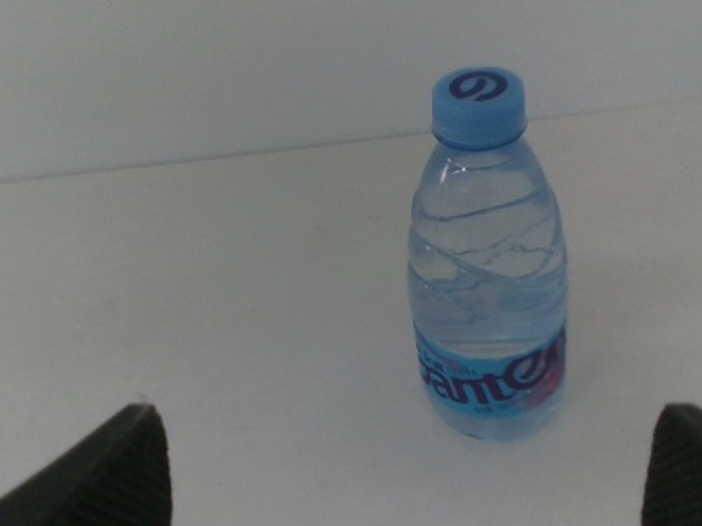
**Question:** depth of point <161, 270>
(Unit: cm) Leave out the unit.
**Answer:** 48.5

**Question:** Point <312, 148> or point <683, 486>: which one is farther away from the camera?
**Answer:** point <312, 148>

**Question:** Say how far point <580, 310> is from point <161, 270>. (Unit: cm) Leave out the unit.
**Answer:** 24.8

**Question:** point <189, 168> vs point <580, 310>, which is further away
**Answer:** point <189, 168>

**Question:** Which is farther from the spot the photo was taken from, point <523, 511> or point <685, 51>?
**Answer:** point <685, 51>

